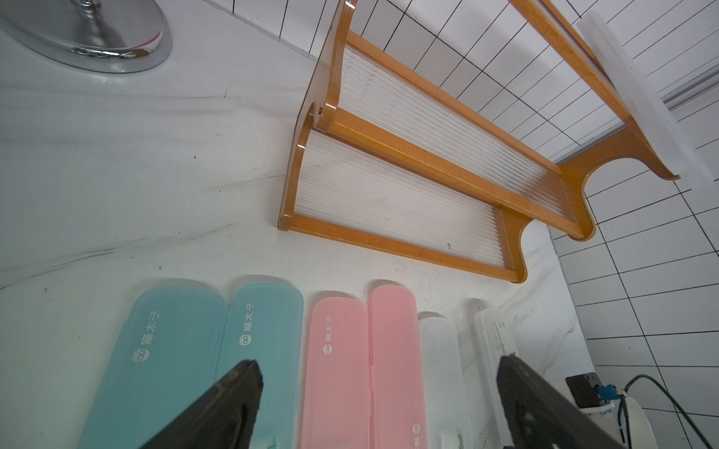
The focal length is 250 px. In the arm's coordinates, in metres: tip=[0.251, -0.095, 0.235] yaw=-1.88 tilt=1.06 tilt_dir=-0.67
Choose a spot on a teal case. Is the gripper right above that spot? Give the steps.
Teal case: pixel (263, 328)
Spot straight below the gripper: (255, 368)
Gap right in the picture ≈ -0.003 m
Gap up in the picture ≈ 0.035 m
Picture right, in the arm's axes = (cos(yaw), sin(yaw)) = (cos(-1.88), sin(-1.88)) = (-0.304, -0.953)
Picture up, in the arm's axes = (-sin(yaw), cos(yaw)) = (0.953, -0.304)
Move = gap right * picture right + gap up * picture up = -0.003 * (-0.304, -0.953) + 0.035 * (0.953, -0.304) = (0.034, -0.008) m
New position = tip + move = (0.251, -0.095) + (0.034, -0.008) = (0.285, -0.103) m
Length of the move = sqrt(0.034^2 + (-0.008)^2) = 0.035 m
Lined up (within 0.02 m)? 0.035 >= 0.02, so no
